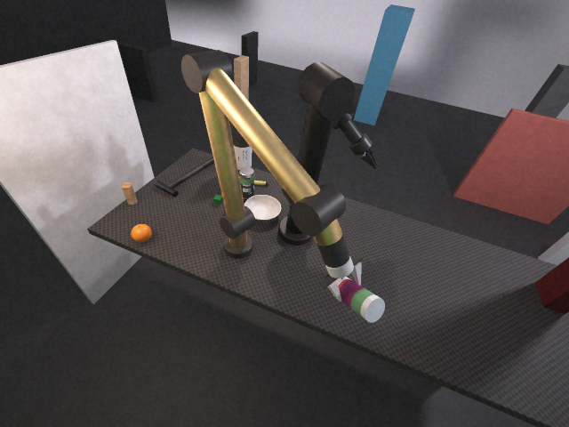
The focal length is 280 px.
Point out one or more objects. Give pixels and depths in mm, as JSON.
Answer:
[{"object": "bottle", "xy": [360, 300], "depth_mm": 600}, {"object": "bowl", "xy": [263, 207], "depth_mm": 1137}, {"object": "jar", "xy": [247, 182], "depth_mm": 1088}, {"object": "hammer", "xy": [182, 178], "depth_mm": 1192}]

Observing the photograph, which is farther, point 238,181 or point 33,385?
point 33,385

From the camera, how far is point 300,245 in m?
1.012

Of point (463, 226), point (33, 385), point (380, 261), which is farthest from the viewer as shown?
point (463, 226)

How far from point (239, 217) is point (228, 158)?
19.4 centimetres

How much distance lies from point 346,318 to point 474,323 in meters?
0.409

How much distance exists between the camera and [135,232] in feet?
3.011

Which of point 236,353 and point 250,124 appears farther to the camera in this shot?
point 236,353

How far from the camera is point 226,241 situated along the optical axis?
0.951 m

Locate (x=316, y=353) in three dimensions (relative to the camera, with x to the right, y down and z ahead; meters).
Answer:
(0.177, 0.764, 1.507)

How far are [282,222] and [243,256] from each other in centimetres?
20.1

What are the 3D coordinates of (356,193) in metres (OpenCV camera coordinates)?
(0.664, -0.186, 2.565)

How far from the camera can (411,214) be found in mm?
2426

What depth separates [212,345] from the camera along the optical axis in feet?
4.863

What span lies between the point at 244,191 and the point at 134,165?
79.6 cm

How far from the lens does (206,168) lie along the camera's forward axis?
129.6cm

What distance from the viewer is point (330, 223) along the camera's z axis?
55.0cm

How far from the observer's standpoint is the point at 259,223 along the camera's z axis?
1075 mm
